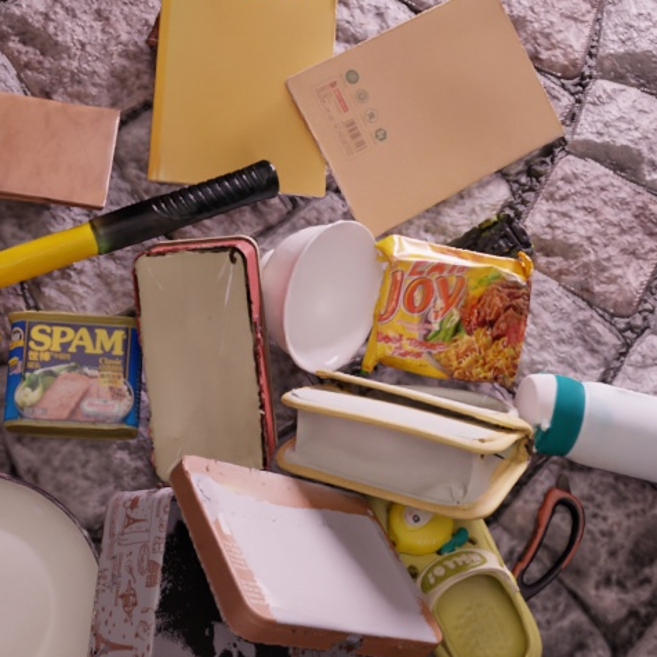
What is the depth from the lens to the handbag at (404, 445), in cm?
92.1
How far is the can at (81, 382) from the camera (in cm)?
92.4
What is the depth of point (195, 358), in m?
0.854
